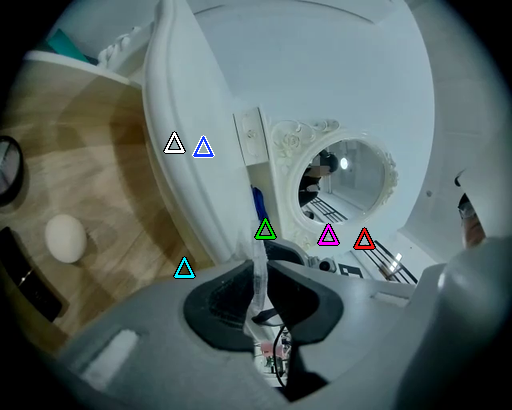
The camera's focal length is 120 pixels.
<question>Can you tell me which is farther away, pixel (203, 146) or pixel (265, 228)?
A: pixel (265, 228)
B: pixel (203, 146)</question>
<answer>A</answer>
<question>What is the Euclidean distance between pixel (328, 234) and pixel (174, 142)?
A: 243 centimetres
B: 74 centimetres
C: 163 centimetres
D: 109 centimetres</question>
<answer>B</answer>
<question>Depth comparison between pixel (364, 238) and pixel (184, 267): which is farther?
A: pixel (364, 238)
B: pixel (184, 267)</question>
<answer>A</answer>
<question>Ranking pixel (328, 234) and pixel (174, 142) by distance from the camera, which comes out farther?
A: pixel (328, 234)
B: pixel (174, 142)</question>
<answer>A</answer>
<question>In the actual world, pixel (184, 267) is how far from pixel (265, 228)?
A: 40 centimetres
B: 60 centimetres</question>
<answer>A</answer>
